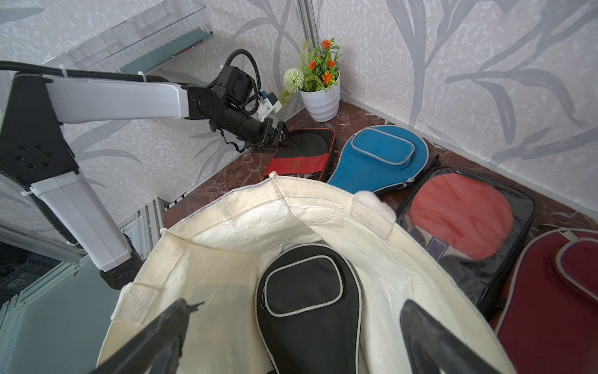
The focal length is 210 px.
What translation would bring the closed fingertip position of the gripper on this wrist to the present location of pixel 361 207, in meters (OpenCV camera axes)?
(0.060, -0.035, 0.088)

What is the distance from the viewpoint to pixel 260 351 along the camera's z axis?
37.0 cm

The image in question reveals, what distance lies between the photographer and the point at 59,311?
1.939 feet

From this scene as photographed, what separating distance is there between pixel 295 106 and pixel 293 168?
0.942 ft

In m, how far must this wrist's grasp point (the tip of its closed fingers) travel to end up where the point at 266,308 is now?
0.34

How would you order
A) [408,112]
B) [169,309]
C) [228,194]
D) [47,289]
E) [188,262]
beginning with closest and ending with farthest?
[169,309] → [228,194] → [188,262] → [408,112] → [47,289]

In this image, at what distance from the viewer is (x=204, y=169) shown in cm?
77.5

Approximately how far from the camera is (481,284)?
32.7 cm

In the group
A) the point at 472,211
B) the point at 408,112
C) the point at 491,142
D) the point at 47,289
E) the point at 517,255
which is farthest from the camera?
the point at 47,289

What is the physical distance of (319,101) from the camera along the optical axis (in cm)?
62.2

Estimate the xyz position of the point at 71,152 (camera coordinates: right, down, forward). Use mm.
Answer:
(-308, -47, 293)

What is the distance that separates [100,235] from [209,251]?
0.19 meters

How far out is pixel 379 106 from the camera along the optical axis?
656mm

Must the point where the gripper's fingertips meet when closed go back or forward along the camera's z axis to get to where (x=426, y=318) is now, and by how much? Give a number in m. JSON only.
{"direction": "back", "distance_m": 0.017}

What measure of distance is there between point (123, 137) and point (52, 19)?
25.3 centimetres

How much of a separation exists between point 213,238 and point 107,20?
1.810 feet

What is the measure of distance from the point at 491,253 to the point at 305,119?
578 millimetres

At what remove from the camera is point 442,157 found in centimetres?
49.4

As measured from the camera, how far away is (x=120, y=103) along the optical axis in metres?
0.32

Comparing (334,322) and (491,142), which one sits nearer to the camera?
(334,322)

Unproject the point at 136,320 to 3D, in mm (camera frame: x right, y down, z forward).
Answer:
(-178, 142, 240)

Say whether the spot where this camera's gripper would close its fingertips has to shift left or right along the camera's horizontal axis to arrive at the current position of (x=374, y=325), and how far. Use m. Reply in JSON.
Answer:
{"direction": "right", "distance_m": 0.129}

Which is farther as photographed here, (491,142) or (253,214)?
(491,142)

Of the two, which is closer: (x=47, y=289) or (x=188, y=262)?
(x=188, y=262)

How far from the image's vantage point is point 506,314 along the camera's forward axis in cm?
29.6

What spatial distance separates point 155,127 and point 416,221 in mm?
719

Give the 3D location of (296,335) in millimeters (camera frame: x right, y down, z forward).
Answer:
(7, 231, 354)
